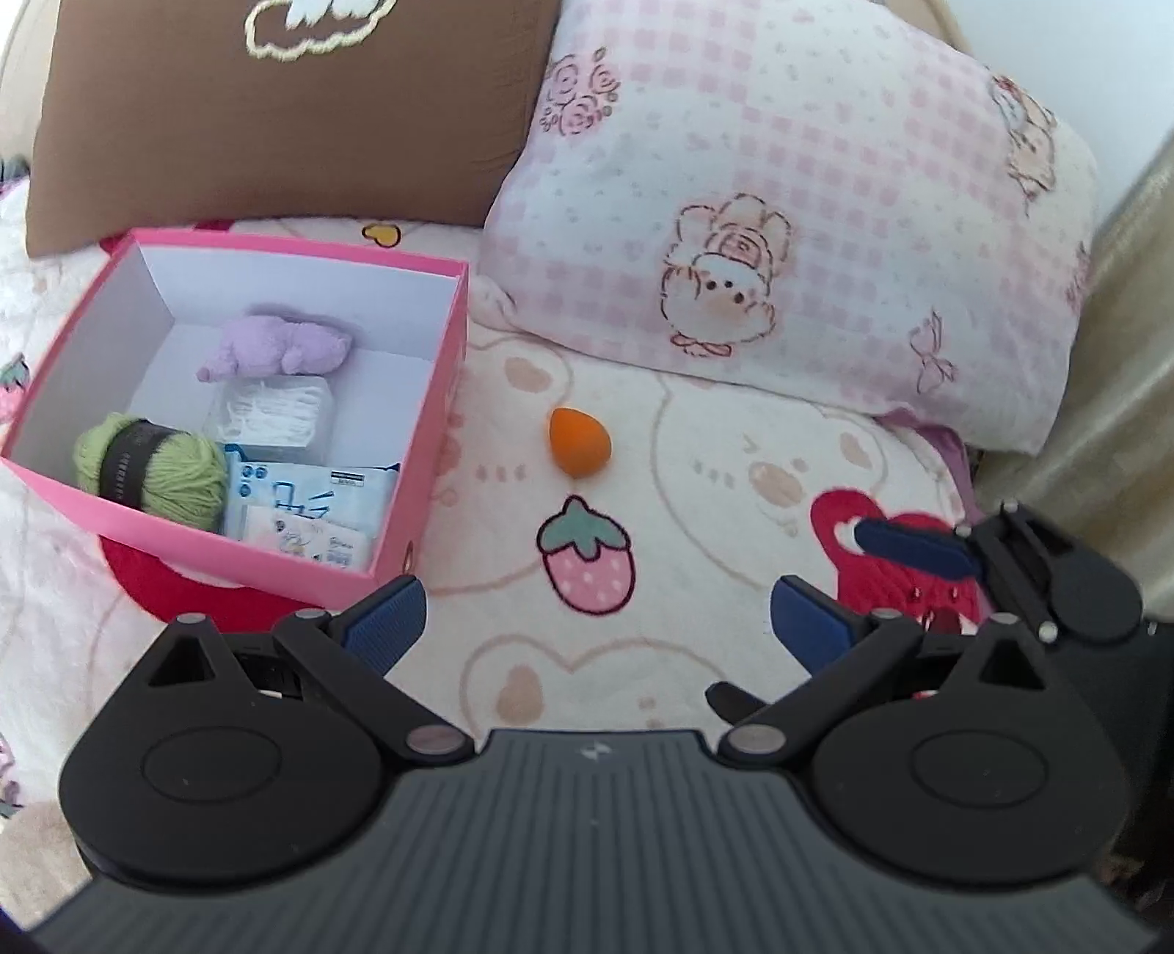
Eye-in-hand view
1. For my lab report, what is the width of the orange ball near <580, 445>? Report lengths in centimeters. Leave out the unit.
4.2
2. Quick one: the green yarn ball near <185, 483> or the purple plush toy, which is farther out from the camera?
purple plush toy
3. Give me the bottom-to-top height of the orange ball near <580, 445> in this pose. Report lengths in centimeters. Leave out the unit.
3.0
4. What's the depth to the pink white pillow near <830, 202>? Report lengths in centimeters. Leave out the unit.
38.6
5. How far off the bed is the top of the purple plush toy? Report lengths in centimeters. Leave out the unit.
6.4
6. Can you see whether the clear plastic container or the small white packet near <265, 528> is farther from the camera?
clear plastic container
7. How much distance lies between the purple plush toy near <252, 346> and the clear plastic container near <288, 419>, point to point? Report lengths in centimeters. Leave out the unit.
6.0
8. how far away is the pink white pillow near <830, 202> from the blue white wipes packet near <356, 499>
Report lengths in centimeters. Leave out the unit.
42.0
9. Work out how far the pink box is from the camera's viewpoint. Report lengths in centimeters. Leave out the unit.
32.4
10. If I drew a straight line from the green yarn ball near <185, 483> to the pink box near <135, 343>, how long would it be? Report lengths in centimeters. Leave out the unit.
18.2
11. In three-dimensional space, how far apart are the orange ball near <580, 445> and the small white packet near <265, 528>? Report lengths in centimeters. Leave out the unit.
21.2
